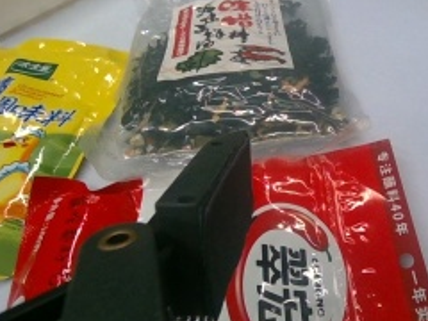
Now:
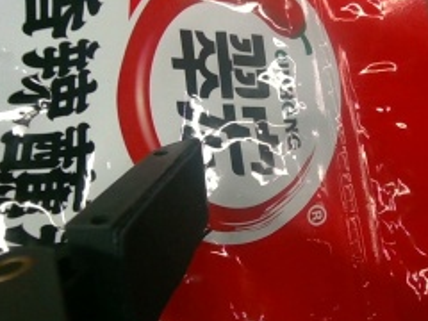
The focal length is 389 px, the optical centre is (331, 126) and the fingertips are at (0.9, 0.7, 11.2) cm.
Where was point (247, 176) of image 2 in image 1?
out of view
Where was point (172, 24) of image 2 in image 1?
[258, 240]
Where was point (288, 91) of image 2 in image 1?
[318, 282]
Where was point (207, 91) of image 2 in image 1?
[274, 280]
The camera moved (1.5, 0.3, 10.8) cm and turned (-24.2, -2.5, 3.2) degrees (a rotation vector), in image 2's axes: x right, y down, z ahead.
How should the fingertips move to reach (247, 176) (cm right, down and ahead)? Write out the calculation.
In image 1: out of view, so can't triangulate
Estimated depth ≈ 11.0 cm
Right of the camera = (x - centre x) * depth / focal length = (247 - 331) * 11.0 / 389 = -2.4 cm
Down from the camera = (y - centre y) * depth / focal length = (176 - 126) * 11.0 / 389 = 1.4 cm
From the fingertips = (right, down, depth) - fingertips = (-2.4, 1.4, 11.0) - (0.9, 0.7, 11.2) = (-3.3, 0.7, -0.2) cm
Between the fingers? maybe
